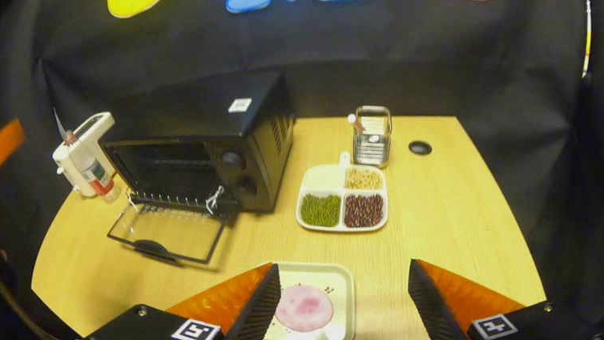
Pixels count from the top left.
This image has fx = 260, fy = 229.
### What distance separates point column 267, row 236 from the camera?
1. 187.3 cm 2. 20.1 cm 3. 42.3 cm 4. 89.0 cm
3

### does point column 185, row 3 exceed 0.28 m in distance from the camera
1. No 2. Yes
2

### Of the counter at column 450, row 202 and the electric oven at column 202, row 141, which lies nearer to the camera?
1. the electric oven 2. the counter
1

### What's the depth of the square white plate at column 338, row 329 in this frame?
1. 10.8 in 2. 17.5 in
1

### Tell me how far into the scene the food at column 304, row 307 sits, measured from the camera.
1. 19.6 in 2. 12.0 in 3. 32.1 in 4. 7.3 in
2

